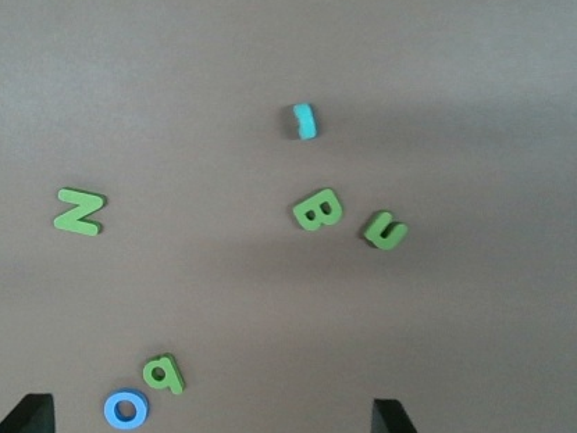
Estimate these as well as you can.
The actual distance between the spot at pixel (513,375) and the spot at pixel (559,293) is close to 7.4 cm.
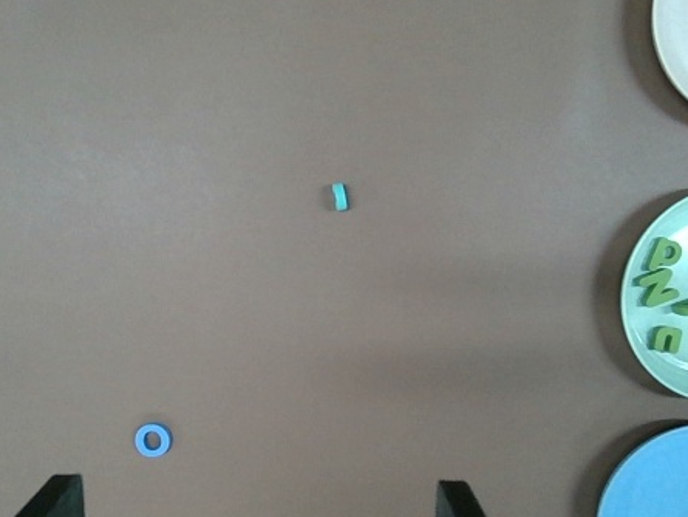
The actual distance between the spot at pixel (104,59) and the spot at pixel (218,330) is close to 26.8 cm.
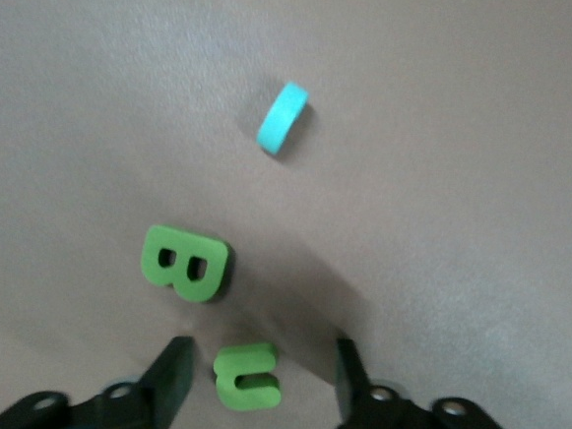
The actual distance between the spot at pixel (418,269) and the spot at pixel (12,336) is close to 16.3 cm.
